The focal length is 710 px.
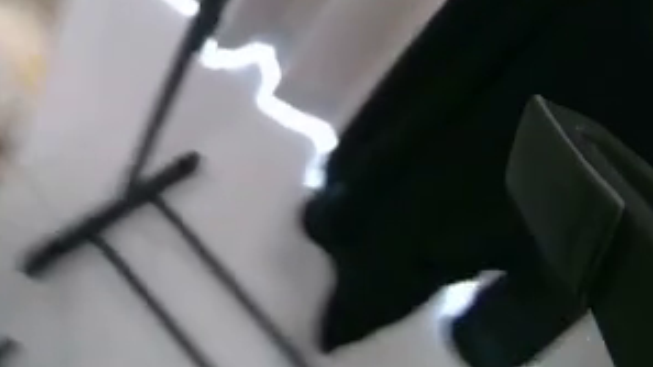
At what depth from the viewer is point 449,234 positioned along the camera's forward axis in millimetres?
735

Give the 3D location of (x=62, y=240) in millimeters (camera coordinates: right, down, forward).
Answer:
(-453, 101, 1167)

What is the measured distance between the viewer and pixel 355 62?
146.4 centimetres

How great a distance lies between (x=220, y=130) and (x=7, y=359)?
615 mm

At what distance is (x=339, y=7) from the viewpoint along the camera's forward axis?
1417mm

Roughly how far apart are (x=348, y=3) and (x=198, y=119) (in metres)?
0.379

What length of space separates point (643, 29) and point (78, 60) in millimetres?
1114

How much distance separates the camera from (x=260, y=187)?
4.675 feet

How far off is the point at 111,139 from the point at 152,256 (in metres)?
0.253

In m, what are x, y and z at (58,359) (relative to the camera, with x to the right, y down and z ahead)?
(-0.431, 0.285, 1.100)

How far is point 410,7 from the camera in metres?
1.331

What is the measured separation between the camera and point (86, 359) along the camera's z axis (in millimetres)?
1121

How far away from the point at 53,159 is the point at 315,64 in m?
0.581

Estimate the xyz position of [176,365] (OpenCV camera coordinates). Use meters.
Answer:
(-0.254, 0.307, 1.184)

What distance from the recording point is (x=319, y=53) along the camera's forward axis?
1.495m

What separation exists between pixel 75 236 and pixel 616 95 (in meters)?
0.903

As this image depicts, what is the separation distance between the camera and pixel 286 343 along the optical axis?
129.9 centimetres

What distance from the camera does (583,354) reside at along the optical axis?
1.433 metres
